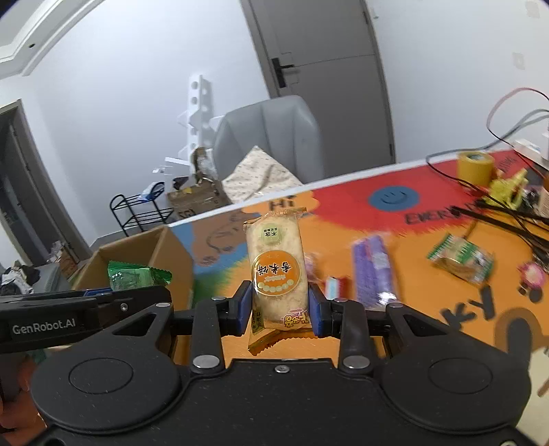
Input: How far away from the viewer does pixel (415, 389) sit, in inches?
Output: The depth is 1.7 inches.
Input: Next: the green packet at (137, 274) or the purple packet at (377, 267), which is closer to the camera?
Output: That's the green packet.
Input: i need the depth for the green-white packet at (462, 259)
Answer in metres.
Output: I'd say 0.246 metres.
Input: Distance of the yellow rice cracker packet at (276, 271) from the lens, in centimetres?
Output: 13.9 centimetres, roughly.
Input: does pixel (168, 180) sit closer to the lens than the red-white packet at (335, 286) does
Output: no
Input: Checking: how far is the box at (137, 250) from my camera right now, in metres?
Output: About 0.356 metres from the camera.
